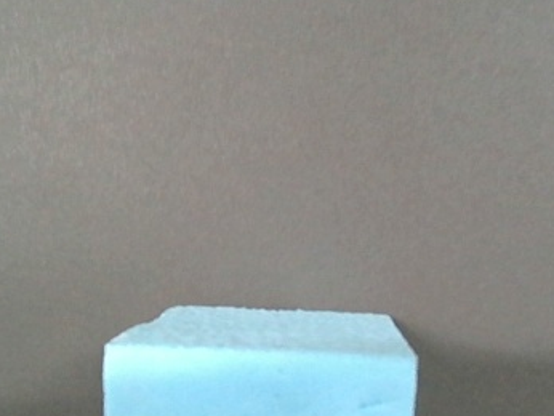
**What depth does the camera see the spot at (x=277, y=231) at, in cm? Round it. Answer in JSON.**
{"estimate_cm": 17}

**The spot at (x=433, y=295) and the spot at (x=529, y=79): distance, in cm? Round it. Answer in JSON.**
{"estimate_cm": 6}

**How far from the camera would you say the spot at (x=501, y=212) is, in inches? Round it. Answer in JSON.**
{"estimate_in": 6}

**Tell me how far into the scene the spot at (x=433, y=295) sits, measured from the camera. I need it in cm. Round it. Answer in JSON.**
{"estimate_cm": 16}

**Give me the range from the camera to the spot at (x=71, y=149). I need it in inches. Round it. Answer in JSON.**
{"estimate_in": 7}

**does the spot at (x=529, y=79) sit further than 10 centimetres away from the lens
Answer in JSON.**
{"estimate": true}

